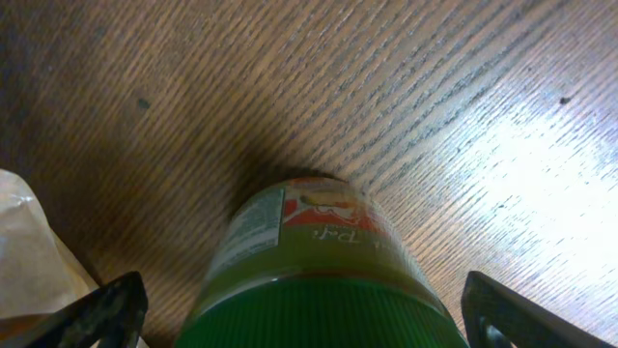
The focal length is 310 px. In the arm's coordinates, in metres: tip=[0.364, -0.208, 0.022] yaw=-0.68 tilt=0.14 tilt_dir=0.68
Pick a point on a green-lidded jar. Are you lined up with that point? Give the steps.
Green-lidded jar: pixel (316, 283)
Spot straight below the gripper: (304, 239)
Error right in the picture ≈ 0.001 m
Error up in the picture ≈ 0.024 m, after correcting for the viewing angle (in raw pixels, the point is below the landing spot)
Picture right, in the arm's axes = (cos(yaw), sin(yaw)) = (cos(-0.68), sin(-0.68)) = (0.778, -0.629)
Picture up, in the arm's axes = (-sin(yaw), cos(yaw)) = (0.629, 0.778)
Move = error right × picture right + error up × picture up = 0.001 × (0.778, -0.629) + 0.024 × (0.629, 0.778) = (0.016, 0.018) m
Target = tip + move = (0.364, -0.208) + (0.016, 0.018) = (0.380, -0.190) m
Length of the move = √(0.016² + 0.018²) = 0.024 m
Lined up (within 0.02 m)? 0.024 ≥ 0.02, so no
